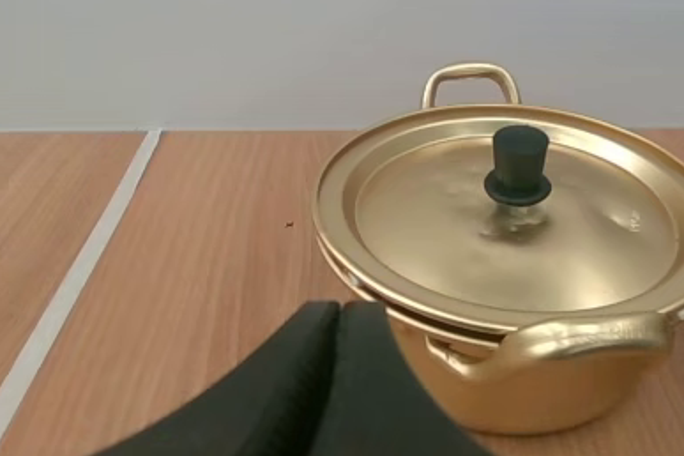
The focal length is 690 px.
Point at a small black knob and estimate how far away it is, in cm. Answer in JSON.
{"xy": [516, 184], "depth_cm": 27.6}
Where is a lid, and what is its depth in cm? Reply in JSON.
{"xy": [488, 216], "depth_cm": 27.1}
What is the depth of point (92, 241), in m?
0.377
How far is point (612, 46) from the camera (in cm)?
47.3
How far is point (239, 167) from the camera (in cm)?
44.9
